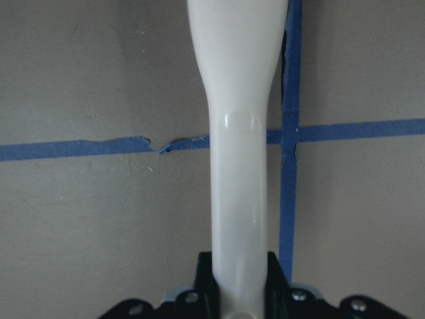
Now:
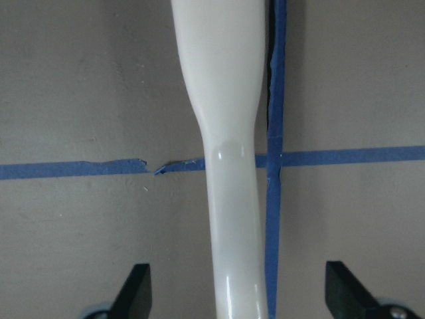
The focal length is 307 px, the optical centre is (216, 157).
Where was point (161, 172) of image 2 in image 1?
[167, 150]
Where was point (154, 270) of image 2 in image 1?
[161, 253]
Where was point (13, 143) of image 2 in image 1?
[7, 121]
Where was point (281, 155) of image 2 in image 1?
[297, 129]
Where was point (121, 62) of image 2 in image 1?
[118, 29]
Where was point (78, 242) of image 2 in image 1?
[81, 226]
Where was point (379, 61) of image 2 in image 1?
[408, 20]
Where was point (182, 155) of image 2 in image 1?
[188, 132]
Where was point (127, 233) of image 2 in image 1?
[133, 216]
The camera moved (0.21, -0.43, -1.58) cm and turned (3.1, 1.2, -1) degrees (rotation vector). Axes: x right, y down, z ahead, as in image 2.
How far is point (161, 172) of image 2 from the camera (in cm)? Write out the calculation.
Same point in image 1: (167, 150)
Lens distortion: small
Without the rotation = (167, 150) rotated by (-3.1, -1.2, 1) degrees = (160, 166)
Disparity in y = 166 - 172 = -6 px, too small to triangulate
Estimated depth ~ 19.9 cm
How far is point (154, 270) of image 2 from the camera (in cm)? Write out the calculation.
Same point in image 1: (161, 253)
Lens distortion: small
Without the rotation = (161, 253) rotated by (-3.1, -1.2, 1) degrees = (151, 271)
Disparity in x = 151 - 154 = -3 px, too small to triangulate
Estimated depth ~ 22.4 cm
